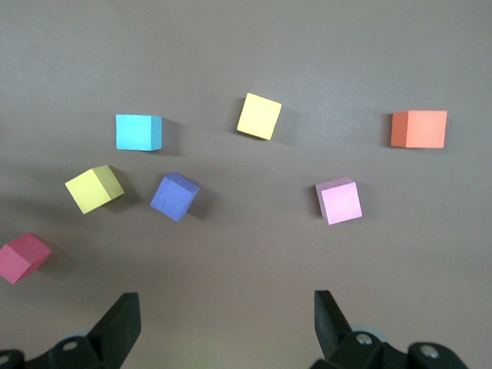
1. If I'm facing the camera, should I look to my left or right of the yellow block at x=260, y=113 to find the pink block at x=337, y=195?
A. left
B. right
A
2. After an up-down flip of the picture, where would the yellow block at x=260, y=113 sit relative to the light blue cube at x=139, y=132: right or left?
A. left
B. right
B
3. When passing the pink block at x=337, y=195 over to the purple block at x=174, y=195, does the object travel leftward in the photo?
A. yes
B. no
A
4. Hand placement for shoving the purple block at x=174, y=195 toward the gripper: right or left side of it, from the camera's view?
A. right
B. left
B
